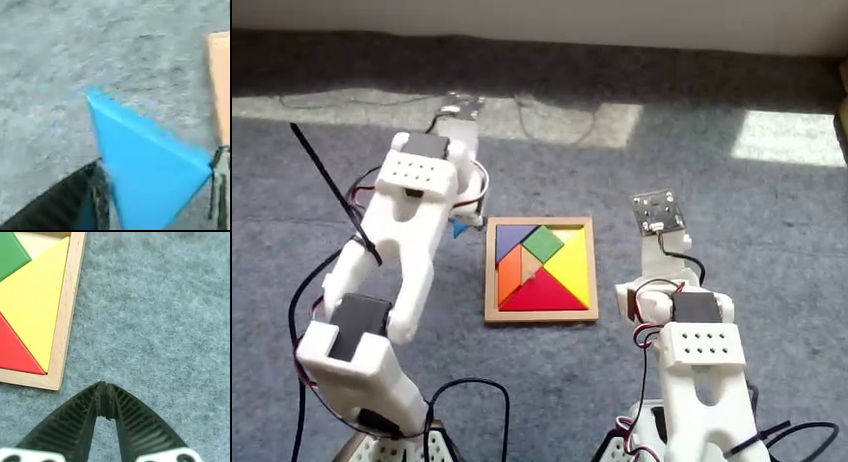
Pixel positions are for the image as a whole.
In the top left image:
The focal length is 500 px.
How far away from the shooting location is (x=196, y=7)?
0.155 metres

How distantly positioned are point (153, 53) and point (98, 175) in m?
0.053

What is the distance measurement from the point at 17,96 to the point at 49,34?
0.024 meters

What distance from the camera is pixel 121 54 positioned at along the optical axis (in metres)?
0.161

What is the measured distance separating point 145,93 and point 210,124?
0.025 m

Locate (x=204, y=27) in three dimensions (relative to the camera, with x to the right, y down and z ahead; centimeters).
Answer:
(2.8, -2.8, 15.7)

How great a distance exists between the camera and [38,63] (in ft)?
0.538

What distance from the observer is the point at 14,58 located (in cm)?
16.4

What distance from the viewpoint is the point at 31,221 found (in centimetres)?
10.4

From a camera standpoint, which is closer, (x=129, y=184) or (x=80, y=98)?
(x=129, y=184)

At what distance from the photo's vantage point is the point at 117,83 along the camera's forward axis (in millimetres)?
165

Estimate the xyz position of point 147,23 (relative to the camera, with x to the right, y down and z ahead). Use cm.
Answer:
(1.1, -2.9, 15.7)

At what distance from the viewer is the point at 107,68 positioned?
0.535 ft

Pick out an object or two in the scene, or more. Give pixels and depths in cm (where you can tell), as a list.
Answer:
- blue triangle (141, 165)
- wooden tray (229, 94): 15.5 cm

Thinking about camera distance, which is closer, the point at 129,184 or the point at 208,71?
the point at 129,184

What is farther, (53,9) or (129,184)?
(53,9)

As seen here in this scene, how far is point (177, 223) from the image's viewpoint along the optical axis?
0.181 m
